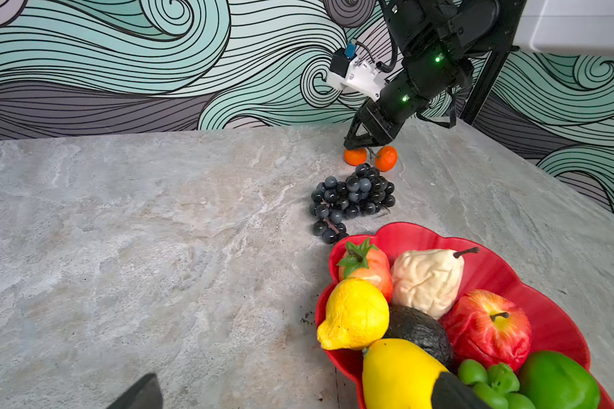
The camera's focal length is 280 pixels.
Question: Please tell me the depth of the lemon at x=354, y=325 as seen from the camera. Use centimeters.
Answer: Maybe 22.0 cm.

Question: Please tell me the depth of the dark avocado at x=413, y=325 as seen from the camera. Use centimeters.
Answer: Maybe 24.7 cm.

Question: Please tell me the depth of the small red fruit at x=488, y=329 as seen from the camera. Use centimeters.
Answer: Maybe 24.3 cm.

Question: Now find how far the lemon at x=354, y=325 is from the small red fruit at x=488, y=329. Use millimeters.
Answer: roughly 124 mm

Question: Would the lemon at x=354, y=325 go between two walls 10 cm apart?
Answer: yes

